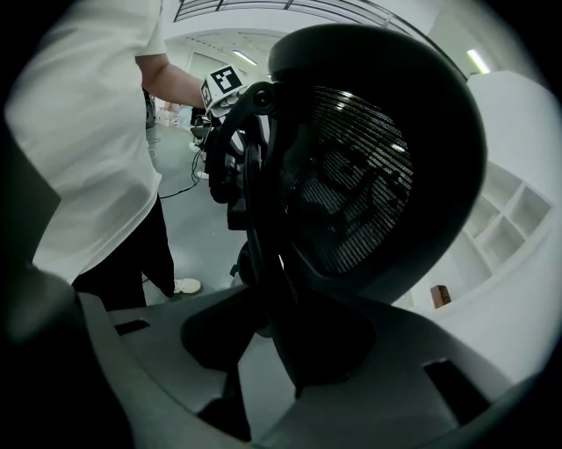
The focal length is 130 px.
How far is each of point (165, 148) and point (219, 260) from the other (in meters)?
2.345

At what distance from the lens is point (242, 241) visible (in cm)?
121.5

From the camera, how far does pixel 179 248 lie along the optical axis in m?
0.929

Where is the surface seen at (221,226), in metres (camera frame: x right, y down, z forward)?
(-0.574, 0.066, 1.229)

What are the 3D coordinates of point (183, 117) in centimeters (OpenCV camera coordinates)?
(-282.1, -298.3, 272.0)

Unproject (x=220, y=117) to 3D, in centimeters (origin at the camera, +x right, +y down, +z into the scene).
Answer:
(-12.7, -21.8, 22.7)

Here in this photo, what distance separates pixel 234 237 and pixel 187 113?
14.351ft

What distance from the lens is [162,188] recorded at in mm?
1228

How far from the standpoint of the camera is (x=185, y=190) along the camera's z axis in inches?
52.42

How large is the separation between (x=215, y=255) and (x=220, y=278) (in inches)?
7.91

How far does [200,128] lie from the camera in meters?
1.536

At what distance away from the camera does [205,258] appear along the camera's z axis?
0.974 meters

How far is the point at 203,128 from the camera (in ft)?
4.979

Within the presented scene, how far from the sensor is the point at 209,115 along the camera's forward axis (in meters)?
0.228

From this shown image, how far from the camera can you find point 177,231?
100.7 centimetres
